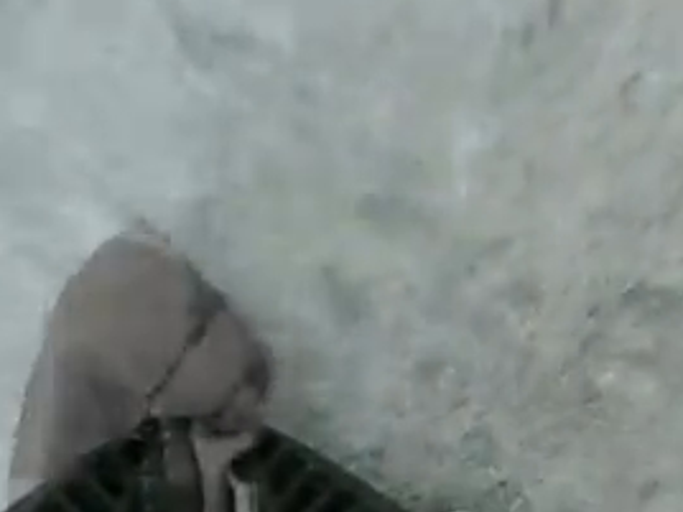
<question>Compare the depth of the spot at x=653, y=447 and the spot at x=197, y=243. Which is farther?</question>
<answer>the spot at x=653, y=447</answer>
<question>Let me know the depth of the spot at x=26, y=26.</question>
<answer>127 millimetres</answer>
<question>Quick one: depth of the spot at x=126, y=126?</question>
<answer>133 millimetres</answer>
